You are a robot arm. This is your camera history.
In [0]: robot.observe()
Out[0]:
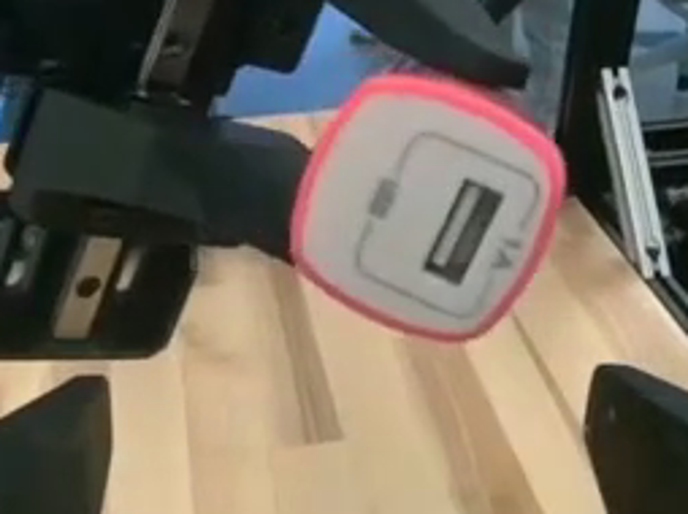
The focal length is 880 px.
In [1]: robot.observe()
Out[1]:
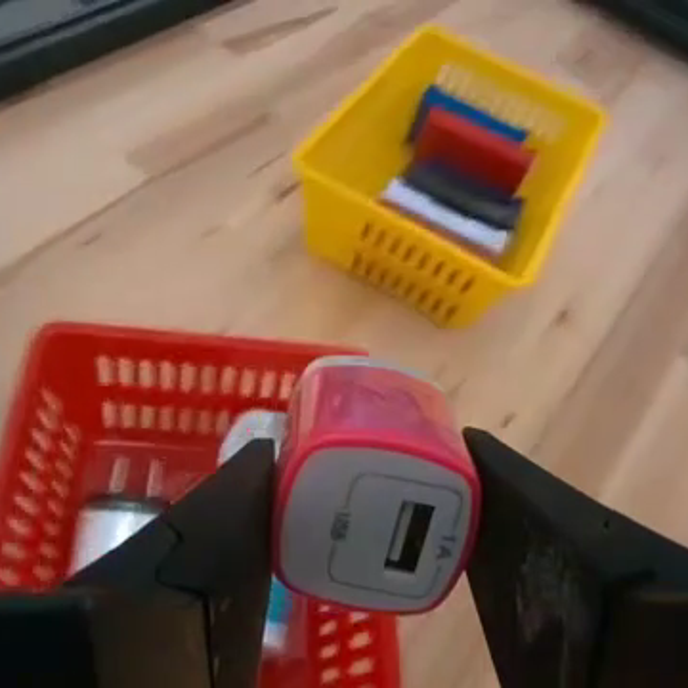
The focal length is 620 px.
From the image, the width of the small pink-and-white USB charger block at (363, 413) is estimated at three centimetres.
